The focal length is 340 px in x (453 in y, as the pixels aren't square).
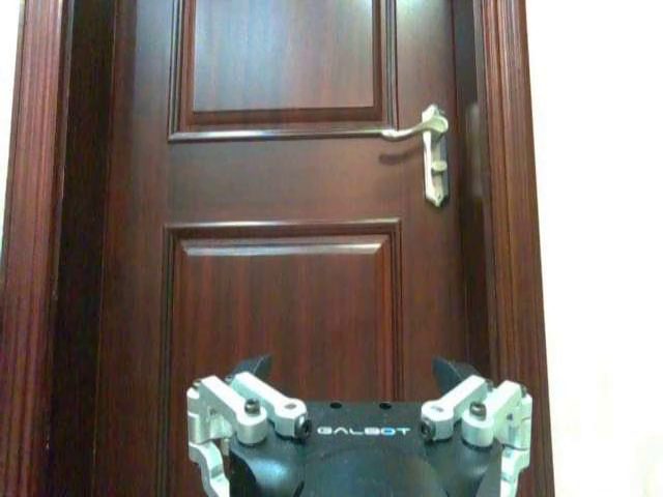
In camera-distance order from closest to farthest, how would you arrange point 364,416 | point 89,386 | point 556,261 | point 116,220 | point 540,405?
point 364,416
point 540,405
point 556,261
point 89,386
point 116,220

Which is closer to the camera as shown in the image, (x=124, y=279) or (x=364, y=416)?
(x=364, y=416)

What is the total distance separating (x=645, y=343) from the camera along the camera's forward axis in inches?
20.09

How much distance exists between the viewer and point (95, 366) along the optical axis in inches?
24.09

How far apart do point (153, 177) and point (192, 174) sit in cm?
7.5

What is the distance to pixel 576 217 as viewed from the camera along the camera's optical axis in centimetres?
53.2

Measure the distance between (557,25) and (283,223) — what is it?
0.539m

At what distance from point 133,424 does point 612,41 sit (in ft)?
3.195

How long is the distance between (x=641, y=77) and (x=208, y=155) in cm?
76.2

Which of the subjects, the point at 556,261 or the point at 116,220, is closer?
the point at 556,261

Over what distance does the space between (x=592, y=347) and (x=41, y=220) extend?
34.53 inches

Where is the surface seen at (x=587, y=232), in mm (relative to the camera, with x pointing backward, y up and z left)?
(-529, 24, -397)

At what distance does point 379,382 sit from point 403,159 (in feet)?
1.042

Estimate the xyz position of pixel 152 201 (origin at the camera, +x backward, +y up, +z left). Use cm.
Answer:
(-64.9, 7.4, 35.7)

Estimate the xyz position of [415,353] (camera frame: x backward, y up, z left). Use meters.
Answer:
(-0.616, -0.139, -0.145)

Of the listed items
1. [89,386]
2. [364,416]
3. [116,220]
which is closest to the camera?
[364,416]

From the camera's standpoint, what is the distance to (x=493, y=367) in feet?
1.680

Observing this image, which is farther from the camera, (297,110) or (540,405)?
(297,110)

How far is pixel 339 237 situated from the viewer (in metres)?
0.638

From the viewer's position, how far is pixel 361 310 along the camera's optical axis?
2.054ft

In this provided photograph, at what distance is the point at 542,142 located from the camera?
1.791 ft

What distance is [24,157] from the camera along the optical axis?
0.547 meters

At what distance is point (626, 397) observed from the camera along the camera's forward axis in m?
0.503
